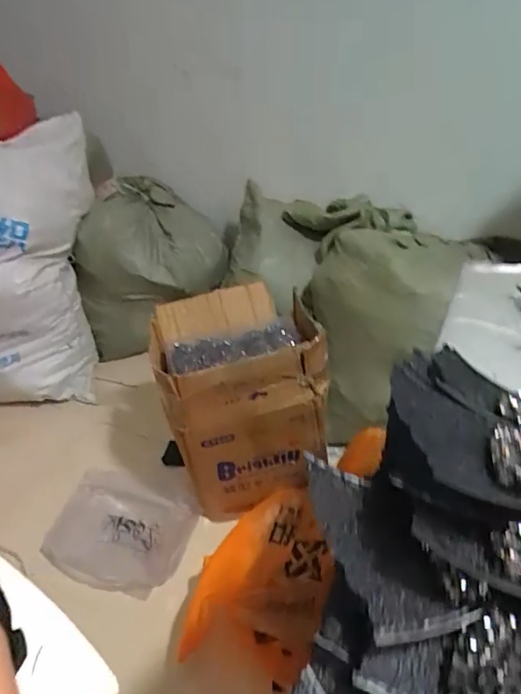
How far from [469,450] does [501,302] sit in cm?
34.2

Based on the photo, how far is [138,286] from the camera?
153.1cm

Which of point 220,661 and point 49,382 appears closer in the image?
point 220,661

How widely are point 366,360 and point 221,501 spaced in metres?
0.515

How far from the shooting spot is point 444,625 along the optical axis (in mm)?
261

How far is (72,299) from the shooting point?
153.8cm

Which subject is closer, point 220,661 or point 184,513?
point 220,661

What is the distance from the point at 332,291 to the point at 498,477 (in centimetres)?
104.8

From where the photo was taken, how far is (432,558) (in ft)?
0.916

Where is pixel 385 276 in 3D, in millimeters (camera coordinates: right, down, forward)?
(295, -167, 1232)

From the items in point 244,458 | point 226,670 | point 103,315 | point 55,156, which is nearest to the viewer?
point 226,670

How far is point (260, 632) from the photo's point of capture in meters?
0.905

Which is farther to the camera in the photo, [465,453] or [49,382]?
[49,382]

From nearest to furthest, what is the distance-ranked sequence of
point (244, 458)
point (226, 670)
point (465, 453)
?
1. point (465, 453)
2. point (226, 670)
3. point (244, 458)

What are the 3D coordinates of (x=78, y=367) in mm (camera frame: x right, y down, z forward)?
(-542, 61, 1554)

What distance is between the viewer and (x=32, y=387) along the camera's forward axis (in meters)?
1.480

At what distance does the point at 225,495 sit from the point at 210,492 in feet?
0.116

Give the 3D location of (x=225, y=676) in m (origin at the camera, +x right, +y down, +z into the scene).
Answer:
(-0.061, 0.579, 0.917)

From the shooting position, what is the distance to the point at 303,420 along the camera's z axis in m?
1.068

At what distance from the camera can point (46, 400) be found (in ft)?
5.020

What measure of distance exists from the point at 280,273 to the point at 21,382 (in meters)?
0.787

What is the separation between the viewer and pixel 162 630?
1.168m

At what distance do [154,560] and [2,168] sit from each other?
1024 mm
